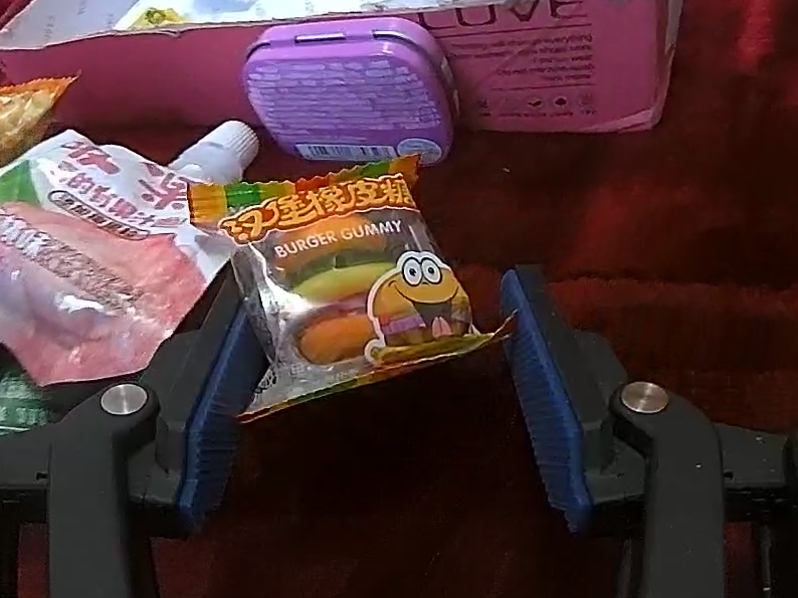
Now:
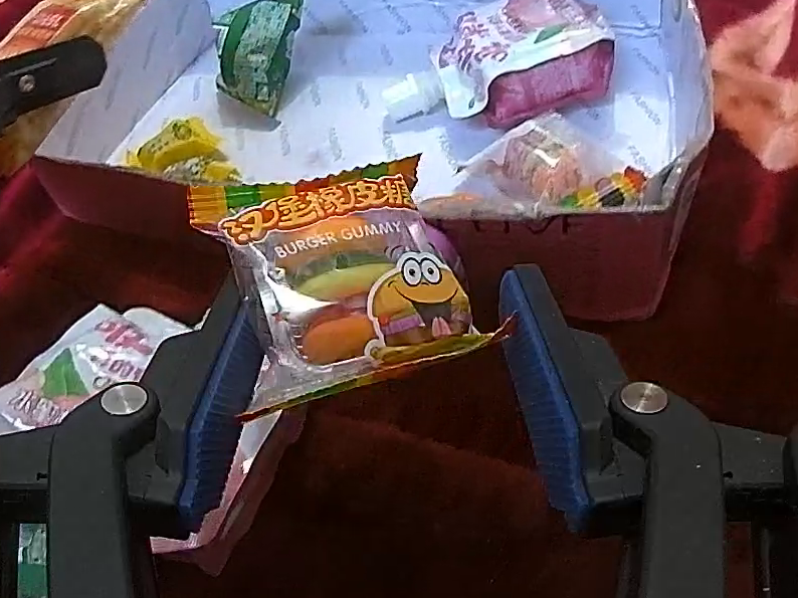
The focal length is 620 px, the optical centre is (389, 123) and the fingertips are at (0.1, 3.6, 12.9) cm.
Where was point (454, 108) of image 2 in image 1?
out of view
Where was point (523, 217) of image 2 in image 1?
out of view
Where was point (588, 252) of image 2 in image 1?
[580, 40]
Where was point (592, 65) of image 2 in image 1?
out of view
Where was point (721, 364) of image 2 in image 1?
[730, 183]
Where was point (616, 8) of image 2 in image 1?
out of view
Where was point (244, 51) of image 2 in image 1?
out of view
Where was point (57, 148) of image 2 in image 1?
[30, 49]
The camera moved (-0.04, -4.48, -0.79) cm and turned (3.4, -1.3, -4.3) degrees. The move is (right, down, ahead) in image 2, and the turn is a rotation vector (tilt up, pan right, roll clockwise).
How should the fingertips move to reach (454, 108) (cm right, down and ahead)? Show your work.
In image 1: out of view, so can't triangulate
Depth ≈ 25.5 cm
Right of the camera = (x − centre x) × depth / focal length = (454 − 389) × 25.5 / 620 = 2.7 cm
Down from the camera = (y − centre y) × depth / focal length = (108 − 123) × 25.5 / 620 = -0.6 cm
From the fingertips = (right, down, depth) − fingertips = (2.7, -0.6, 25.5) − (0.1, 3.6, 12.9) = (2.6, -4.2, 12.6) cm
Would the fingertips close on that exact spot? no
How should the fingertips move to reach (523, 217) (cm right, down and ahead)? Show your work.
In image 1: out of view, so can't triangulate
Depth ≈ 16.1 cm
Right of the camera = (x − centre x) × depth / focal length = (523 − 389) × 16.1 / 620 = 3.5 cm
Down from the camera = (y − centre y) × depth / focal length = (217 − 123) × 16.1 / 620 = 2.4 cm
From the fingertips = (right, down, depth) − fingertips = (3.5, 2.4, 16.1) − (0.1, 3.6, 12.9) = (3.4, -1.2, 3.2) cm
Would the fingertips close on that exact spot? no
